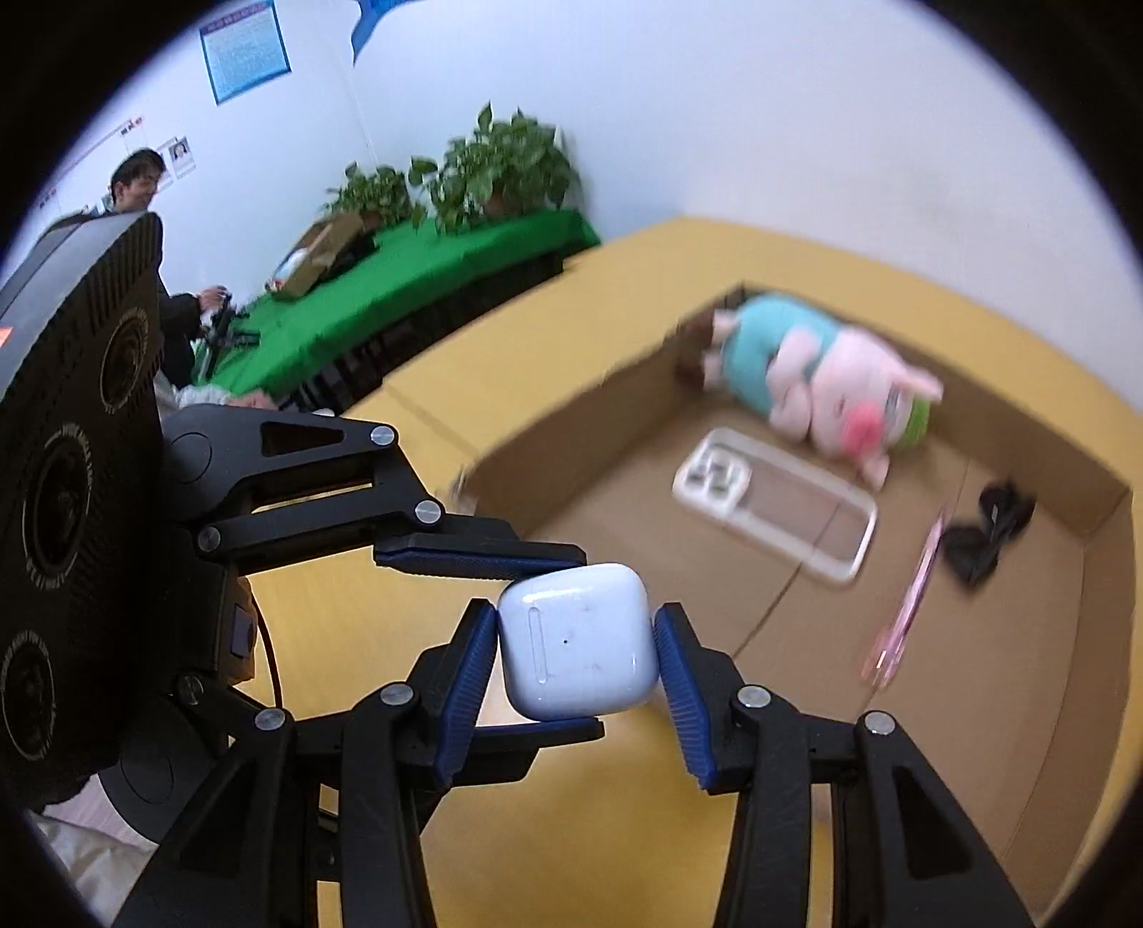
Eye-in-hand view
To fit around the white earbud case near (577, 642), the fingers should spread 40 mm.
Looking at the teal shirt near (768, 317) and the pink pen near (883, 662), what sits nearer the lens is the pink pen.
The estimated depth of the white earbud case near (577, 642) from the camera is 107 mm.
